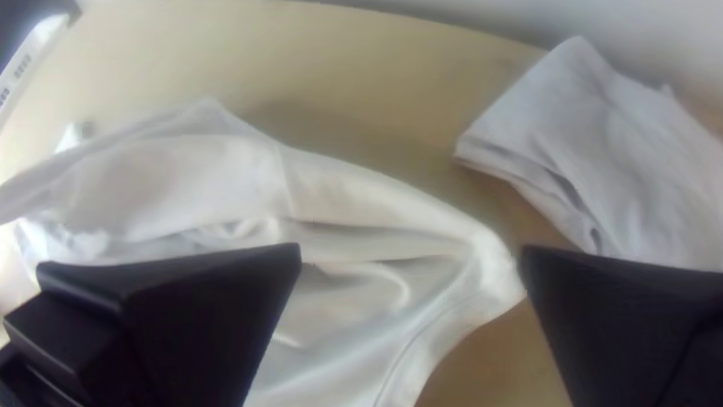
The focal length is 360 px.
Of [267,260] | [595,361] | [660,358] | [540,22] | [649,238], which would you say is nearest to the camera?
[660,358]

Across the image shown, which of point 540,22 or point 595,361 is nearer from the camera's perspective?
point 595,361

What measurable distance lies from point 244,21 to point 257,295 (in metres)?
0.419

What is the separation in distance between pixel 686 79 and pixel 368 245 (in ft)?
2.047

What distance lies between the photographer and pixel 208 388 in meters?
0.066

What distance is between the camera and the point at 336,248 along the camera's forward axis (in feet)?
0.740

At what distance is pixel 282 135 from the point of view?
314mm

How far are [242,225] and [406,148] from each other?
146 mm

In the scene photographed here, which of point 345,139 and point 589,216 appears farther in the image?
point 345,139

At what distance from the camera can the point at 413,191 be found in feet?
0.740

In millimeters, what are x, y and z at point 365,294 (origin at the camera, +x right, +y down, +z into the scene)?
(1, 63, 240)

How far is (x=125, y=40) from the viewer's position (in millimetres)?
437

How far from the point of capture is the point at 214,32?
0.396 m

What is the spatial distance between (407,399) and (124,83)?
0.491 m

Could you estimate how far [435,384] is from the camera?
0.717 ft

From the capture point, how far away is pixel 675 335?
0.126 ft

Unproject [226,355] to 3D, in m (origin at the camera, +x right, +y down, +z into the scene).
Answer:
(-0.032, 0.036, 0.073)

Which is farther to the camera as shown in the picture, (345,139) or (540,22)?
(540,22)

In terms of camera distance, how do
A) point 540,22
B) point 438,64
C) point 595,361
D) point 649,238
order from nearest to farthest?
point 595,361
point 649,238
point 438,64
point 540,22

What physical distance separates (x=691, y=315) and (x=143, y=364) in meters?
0.090

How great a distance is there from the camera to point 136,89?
37.7 centimetres

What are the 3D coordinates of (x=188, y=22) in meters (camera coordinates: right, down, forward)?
(-0.260, -0.248, 0.419)

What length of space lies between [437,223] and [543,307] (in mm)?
132
